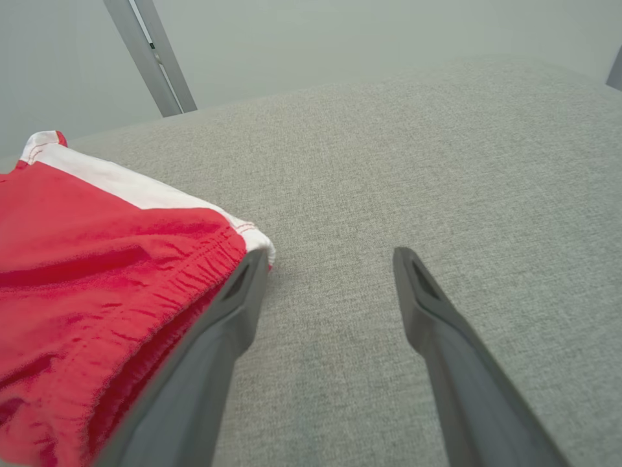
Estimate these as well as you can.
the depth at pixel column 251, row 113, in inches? The distance from the camera to pixel column 251, row 113 is 13 in.
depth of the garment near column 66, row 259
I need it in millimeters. Looking through the camera, the garment near column 66, row 259 is about 149 mm away.
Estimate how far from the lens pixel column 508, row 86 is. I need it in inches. The depth of pixel column 508, row 86 is 11 in.
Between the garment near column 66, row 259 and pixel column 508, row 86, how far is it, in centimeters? The actual distance between pixel column 508, row 86 and the garment near column 66, row 259 is close to 36 cm.
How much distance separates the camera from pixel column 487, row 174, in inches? In this image, the depth of pixel column 487, row 174 is roughly 8 in.
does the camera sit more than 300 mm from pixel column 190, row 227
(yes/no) No
